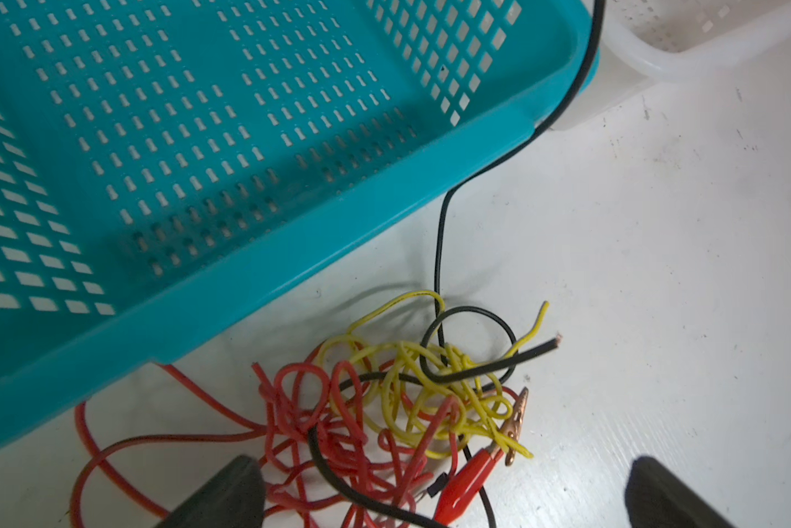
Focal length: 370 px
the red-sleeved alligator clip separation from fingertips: 9.2 centimeters
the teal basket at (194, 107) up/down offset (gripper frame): up by 6.9 centimeters
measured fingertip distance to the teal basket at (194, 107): 23.4 centimeters
